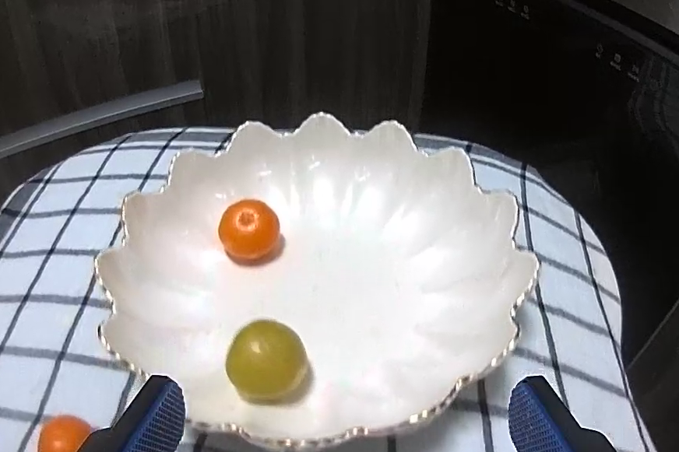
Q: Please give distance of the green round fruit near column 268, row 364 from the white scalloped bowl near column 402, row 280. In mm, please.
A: 136mm.
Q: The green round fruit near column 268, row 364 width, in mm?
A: 46mm.
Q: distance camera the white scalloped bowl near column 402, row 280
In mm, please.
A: 357mm.
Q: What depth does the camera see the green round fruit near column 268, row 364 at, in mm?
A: 259mm.
